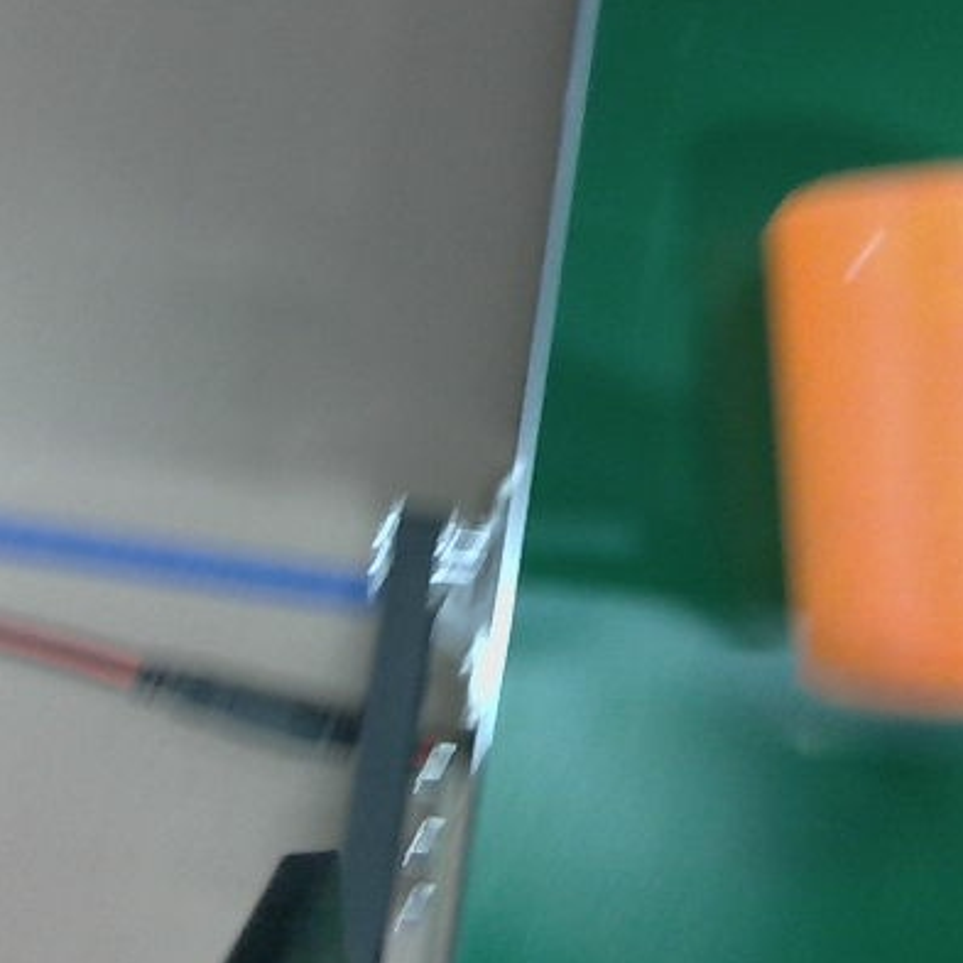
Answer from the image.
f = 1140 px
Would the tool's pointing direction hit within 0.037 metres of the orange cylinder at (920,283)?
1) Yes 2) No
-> 2) No
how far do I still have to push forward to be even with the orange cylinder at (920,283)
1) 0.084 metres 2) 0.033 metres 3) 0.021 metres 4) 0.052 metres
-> 3) 0.021 metres
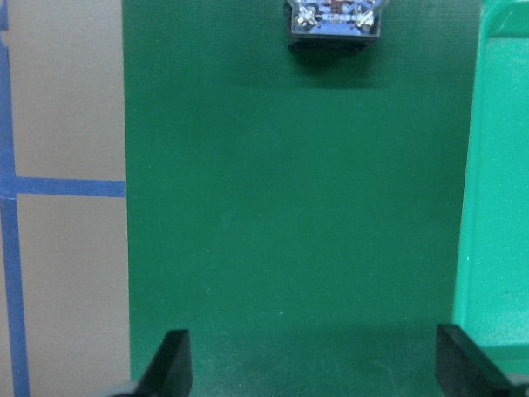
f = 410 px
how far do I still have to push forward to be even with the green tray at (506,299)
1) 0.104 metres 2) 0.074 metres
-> 1) 0.104 metres
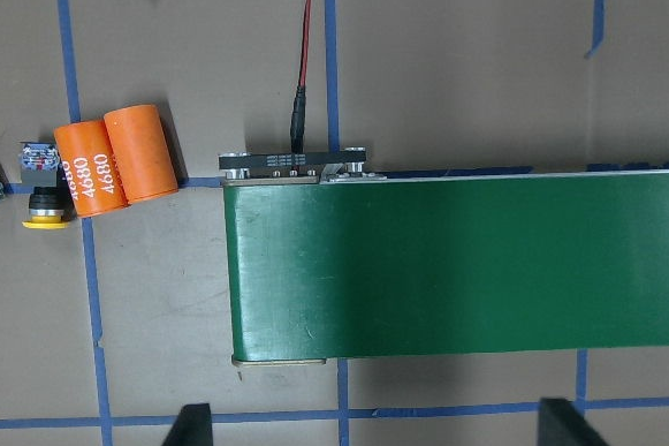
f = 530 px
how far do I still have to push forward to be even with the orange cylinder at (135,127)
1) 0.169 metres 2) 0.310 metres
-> 2) 0.310 metres
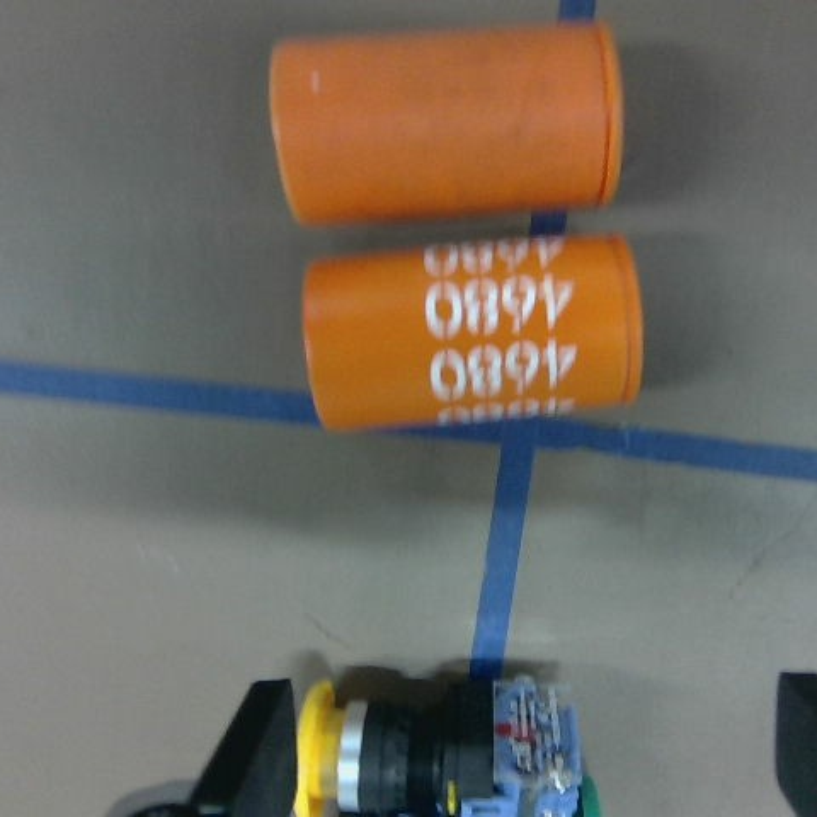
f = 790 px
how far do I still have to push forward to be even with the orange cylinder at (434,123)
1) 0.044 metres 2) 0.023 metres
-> 2) 0.023 metres
